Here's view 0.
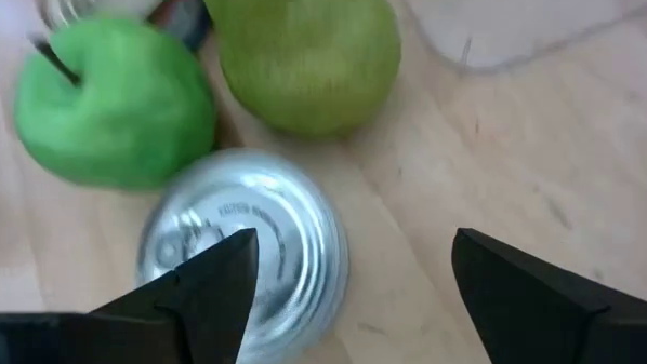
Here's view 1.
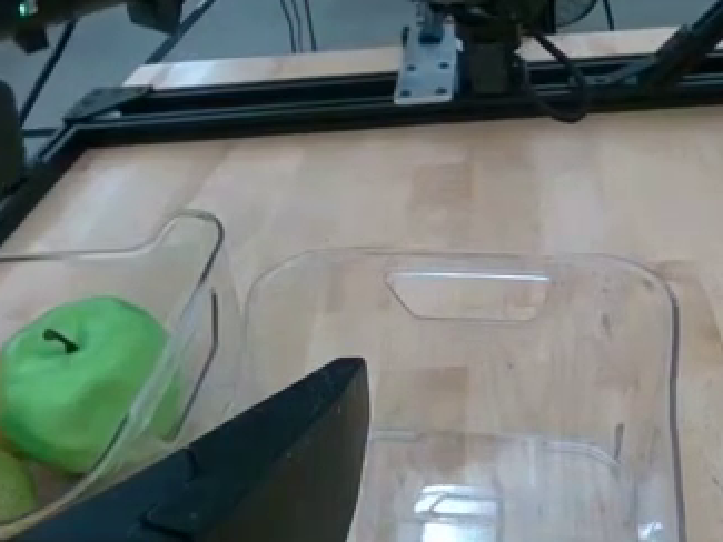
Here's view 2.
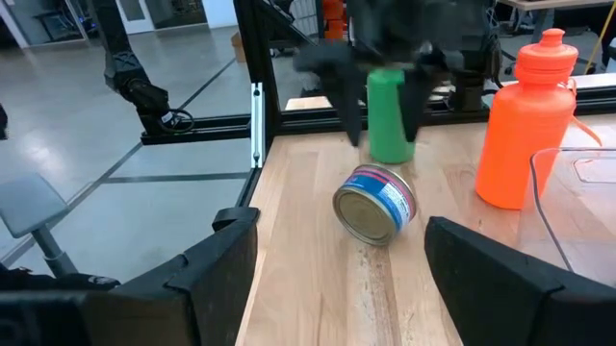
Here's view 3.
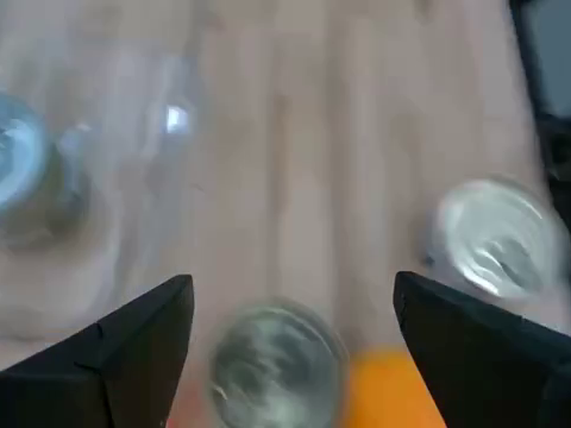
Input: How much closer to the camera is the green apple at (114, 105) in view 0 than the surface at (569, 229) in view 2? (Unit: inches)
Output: 8.0in.
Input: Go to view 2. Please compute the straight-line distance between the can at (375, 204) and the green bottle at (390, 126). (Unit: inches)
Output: 6.9in.
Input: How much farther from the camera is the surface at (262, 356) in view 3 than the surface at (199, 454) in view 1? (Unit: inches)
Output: 5.8in.
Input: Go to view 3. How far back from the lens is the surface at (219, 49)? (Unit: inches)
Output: 13.3in.
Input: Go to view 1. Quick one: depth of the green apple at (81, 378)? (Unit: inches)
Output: 13.0in.
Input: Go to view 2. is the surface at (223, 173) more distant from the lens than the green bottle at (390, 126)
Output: Yes.
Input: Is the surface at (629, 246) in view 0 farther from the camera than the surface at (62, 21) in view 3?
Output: No.
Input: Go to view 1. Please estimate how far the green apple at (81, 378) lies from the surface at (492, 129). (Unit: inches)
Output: 14.8in.
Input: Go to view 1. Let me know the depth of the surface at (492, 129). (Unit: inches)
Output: 23.0in.
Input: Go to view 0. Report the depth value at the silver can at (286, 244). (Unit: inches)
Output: 5.3in.
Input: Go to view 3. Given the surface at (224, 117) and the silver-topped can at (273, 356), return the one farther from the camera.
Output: The surface at (224, 117).
